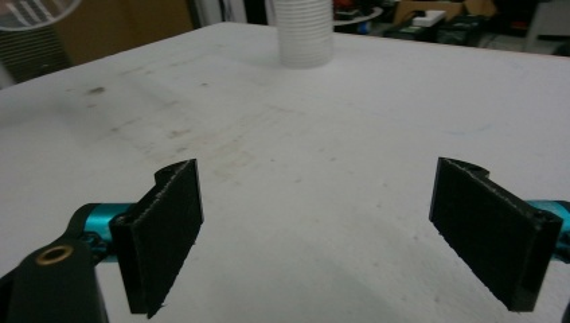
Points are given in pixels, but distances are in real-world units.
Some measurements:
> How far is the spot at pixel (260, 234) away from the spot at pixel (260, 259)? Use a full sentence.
In the real scene, the spot at pixel (260, 234) and the spot at pixel (260, 259) are separated by 0.016 metres, point to point.
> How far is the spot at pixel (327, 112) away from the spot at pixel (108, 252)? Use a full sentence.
In the real scene, the spot at pixel (327, 112) and the spot at pixel (108, 252) are separated by 0.226 metres, point to point.
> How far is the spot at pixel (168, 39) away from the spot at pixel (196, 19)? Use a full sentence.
In the real scene, the spot at pixel (168, 39) and the spot at pixel (196, 19) are separated by 1.725 metres, point to point.
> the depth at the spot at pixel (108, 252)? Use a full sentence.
The spot at pixel (108, 252) appears at a camera distance of 0.070 metres.
